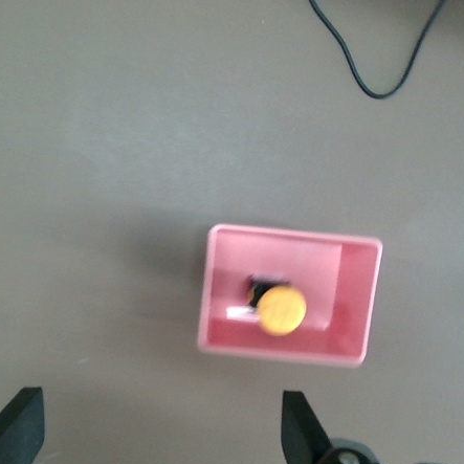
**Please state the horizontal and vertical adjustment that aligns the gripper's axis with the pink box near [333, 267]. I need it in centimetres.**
Right by 15.4 centimetres / up by 1.7 centimetres

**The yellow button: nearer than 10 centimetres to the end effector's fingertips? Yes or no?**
No

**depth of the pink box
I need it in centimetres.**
40.6 centimetres

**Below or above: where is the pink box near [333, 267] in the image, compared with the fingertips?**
Above

